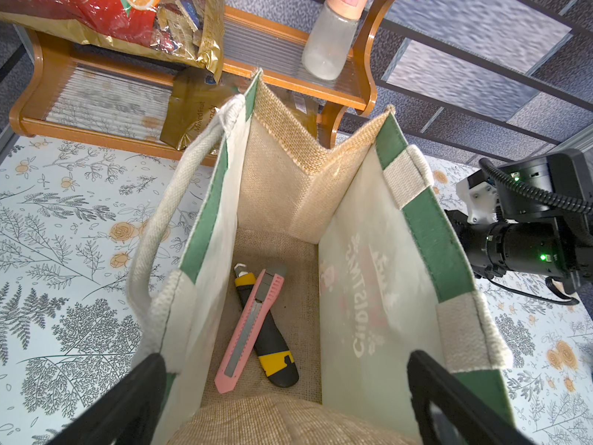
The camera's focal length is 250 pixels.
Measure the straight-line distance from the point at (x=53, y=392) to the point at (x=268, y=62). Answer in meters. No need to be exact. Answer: 0.44
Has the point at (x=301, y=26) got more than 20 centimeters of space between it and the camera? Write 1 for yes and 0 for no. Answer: 1
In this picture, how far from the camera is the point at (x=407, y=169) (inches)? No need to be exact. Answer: 8
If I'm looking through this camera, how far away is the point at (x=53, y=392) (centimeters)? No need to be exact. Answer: 24
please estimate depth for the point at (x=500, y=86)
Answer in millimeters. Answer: 568
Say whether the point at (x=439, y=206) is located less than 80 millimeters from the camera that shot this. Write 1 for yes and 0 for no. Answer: 0
